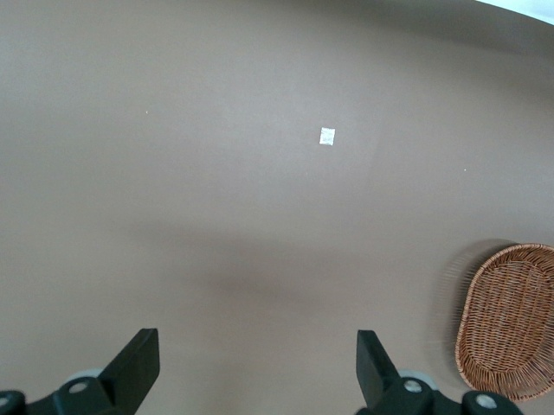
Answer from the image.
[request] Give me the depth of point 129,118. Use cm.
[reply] 56.8 centimetres
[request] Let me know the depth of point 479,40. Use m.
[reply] 0.573 metres
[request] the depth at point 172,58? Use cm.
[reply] 55.6 centimetres
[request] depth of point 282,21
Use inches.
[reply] 21.9 inches
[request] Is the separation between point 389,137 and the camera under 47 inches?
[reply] yes
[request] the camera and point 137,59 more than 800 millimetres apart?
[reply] no
